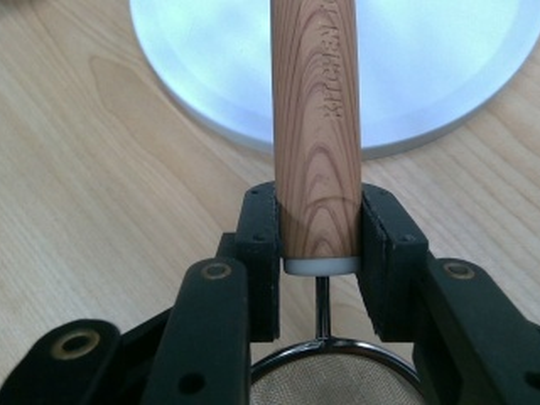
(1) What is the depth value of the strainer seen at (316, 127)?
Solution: 0.090 meters
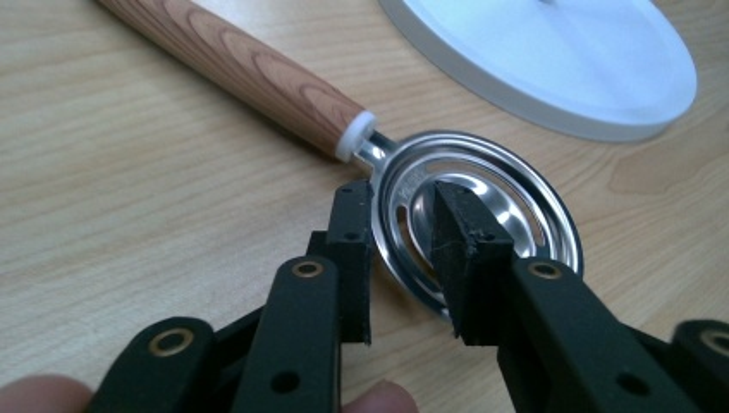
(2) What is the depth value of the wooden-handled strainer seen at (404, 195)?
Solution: 0.105 meters
